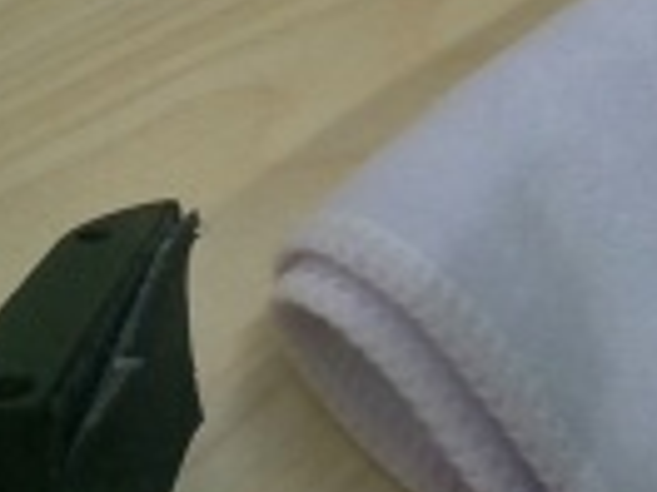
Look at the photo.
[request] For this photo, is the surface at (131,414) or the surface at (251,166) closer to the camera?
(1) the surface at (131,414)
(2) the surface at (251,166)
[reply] 1
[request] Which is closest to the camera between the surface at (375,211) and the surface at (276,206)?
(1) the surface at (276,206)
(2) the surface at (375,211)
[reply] 2
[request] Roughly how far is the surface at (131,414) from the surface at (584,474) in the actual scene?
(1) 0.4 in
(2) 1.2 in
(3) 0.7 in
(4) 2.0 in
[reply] 4
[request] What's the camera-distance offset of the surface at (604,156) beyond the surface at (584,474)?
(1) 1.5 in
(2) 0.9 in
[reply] 1
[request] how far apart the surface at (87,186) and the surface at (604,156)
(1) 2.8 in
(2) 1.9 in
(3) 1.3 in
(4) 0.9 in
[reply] 1
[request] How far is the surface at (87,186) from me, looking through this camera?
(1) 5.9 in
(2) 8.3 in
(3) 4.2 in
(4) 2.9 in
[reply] 1
